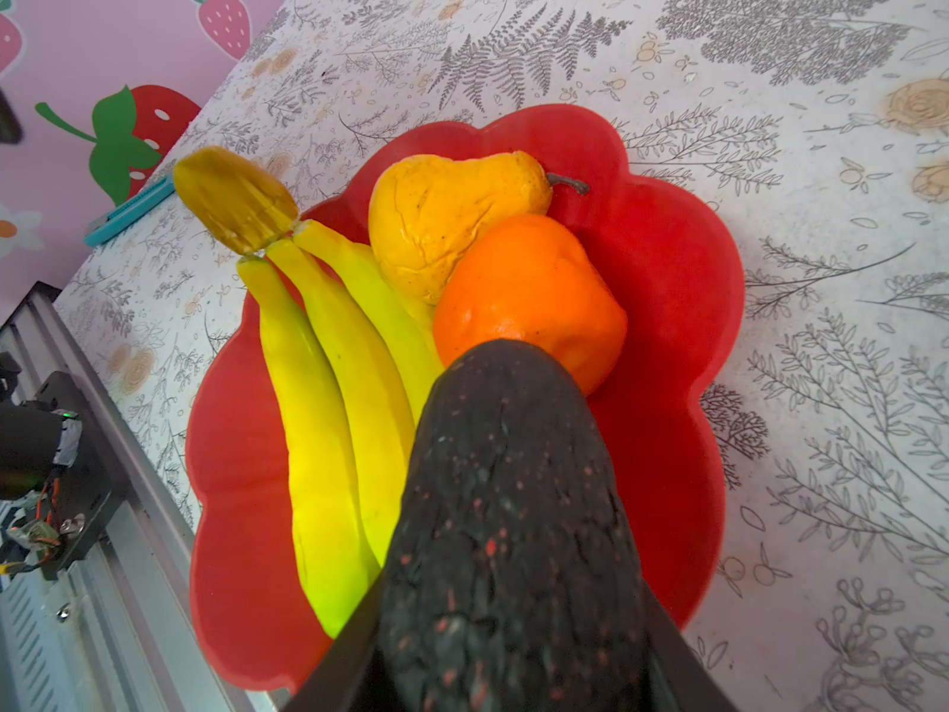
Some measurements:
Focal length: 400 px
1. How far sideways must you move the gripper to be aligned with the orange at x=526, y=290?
Right 0.7 centimeters
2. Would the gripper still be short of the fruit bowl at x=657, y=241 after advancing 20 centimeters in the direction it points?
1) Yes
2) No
2) No
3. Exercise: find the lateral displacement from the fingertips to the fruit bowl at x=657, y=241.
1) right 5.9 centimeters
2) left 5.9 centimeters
1) right 5.9 centimeters
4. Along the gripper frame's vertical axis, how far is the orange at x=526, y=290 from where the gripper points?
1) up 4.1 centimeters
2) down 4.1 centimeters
1) up 4.1 centimeters
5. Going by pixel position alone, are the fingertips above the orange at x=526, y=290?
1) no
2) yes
1) no
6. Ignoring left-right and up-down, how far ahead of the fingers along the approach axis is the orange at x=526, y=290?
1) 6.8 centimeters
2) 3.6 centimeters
1) 6.8 centimeters
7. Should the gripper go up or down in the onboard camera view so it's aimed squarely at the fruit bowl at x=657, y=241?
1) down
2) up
2) up
